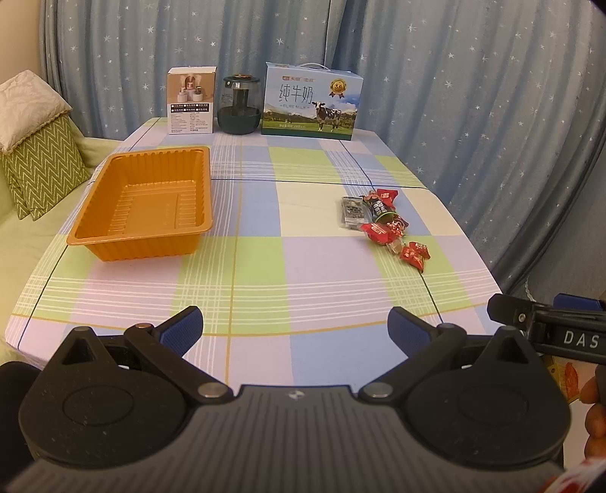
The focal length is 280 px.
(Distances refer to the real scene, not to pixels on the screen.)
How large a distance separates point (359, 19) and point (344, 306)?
37.19 inches

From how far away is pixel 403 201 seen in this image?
59.4cm

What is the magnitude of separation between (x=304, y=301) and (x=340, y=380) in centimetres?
11.6

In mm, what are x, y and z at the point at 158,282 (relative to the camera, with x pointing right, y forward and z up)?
(-188, 351, -58)

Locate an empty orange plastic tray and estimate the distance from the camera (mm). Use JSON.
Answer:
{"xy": [146, 203], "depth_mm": 471}

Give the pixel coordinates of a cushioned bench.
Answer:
(32,253)

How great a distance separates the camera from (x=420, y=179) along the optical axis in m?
1.066

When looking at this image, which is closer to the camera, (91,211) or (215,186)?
(91,211)

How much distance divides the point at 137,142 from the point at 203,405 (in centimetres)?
80.3

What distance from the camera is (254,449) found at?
0.042 metres

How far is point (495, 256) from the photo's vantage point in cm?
112.0

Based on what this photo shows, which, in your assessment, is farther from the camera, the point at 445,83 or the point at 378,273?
the point at 445,83

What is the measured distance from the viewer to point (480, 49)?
66.9 cm

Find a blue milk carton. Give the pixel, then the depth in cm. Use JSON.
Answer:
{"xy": [310, 105], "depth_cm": 73.8}

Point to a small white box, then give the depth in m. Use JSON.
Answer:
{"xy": [191, 100], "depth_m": 0.672}

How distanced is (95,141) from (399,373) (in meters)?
1.498

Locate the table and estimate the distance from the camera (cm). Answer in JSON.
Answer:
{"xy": [265, 280], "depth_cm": 38.4}

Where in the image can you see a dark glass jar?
(239, 105)

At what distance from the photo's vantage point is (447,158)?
0.987 meters

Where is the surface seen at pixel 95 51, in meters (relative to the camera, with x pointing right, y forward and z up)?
(-0.946, 0.850, 0.889)

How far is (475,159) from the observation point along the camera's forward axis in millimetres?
1008

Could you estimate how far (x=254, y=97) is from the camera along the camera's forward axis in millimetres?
708

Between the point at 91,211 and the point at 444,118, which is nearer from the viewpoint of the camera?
the point at 91,211
